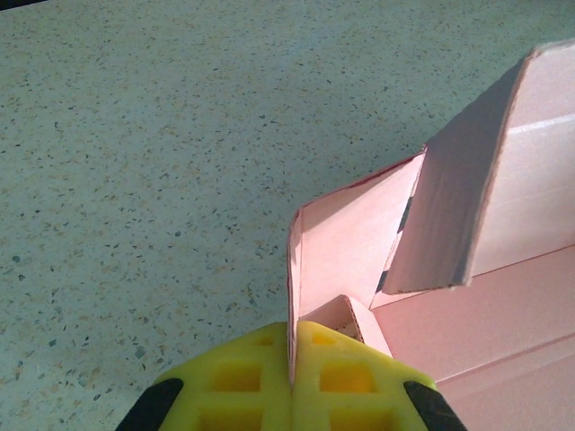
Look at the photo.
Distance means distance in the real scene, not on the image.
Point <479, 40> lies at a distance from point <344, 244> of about fourteen inches.
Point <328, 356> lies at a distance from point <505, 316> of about six inches.
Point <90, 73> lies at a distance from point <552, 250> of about thirteen inches.
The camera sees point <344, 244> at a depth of four inches.
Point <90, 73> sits eleven inches from the camera.
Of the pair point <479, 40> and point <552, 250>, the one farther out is point <479, 40>.
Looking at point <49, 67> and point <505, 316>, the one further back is point <49, 67>.
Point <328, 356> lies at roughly three inches from the camera.
